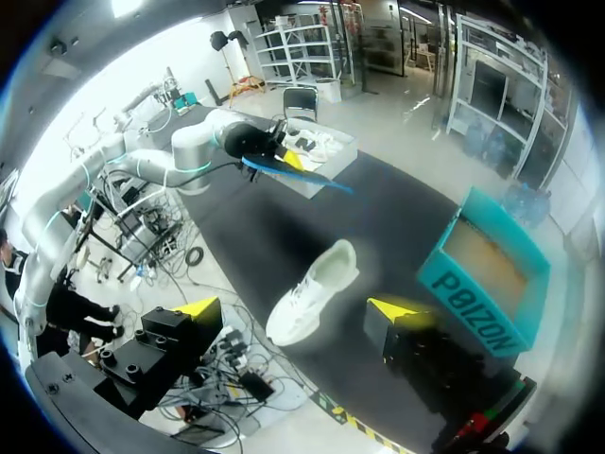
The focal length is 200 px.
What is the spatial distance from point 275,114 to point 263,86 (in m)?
2.216

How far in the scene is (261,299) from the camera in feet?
1.676

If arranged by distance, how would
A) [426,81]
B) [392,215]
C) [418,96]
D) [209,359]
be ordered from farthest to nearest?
[426,81], [418,96], [209,359], [392,215]

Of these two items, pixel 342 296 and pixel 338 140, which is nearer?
pixel 342 296

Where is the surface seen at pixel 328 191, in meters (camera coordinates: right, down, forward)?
(0.111, -0.129, 0.673)

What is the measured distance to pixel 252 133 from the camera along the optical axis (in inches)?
12.94

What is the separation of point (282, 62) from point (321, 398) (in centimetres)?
532.8

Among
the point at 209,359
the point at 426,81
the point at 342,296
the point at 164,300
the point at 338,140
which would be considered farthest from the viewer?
the point at 426,81

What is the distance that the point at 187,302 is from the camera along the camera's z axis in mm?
1369

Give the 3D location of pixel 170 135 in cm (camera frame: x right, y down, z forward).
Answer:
(-123.4, -91.7, 152.7)

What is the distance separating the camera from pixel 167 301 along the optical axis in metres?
1.399

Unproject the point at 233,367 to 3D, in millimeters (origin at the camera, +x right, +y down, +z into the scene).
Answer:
(-365, 814, 930)

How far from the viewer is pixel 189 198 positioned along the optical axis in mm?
832

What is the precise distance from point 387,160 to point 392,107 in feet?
4.898

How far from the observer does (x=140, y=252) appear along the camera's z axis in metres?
1.619

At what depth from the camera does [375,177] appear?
26.35 inches

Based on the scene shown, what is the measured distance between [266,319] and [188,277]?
1335 mm

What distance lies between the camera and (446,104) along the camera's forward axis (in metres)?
1.925

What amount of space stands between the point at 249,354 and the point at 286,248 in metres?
0.826

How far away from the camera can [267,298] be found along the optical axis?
0.509 m

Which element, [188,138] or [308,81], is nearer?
[188,138]

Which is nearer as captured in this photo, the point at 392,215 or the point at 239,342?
the point at 392,215

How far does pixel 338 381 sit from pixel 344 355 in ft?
0.229
